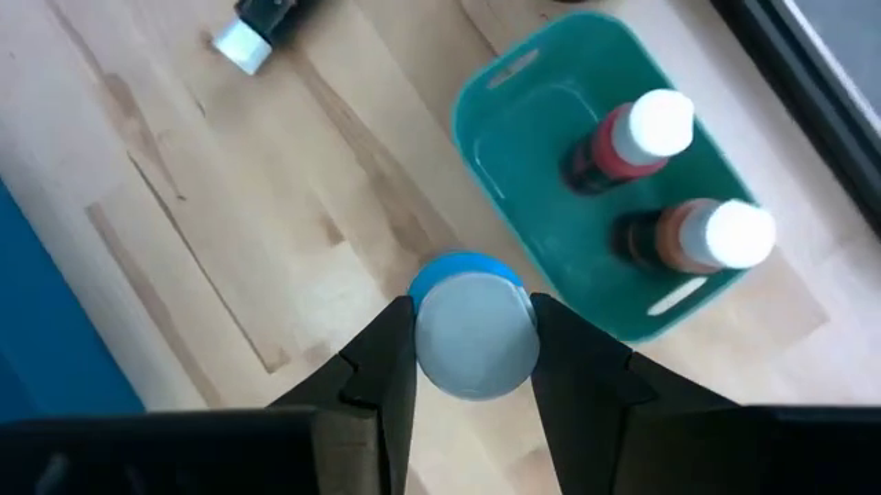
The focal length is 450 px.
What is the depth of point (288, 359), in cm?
27.9
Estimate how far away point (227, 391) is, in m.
0.280
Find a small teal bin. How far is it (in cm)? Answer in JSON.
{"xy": [533, 103], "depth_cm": 27.7}
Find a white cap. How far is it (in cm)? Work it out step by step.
Location: (653, 131)
Edge pixels: (640, 98), (668, 155)
Size in pixels = sqrt((668 - 640)^2 + (155 - 98)^2) = 64 px
True size ≈ 2.6 cm
Depth = focal length * true size / size in pixels = 450 * 2.6 / 64 = 18.3 cm
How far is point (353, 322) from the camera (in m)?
0.279
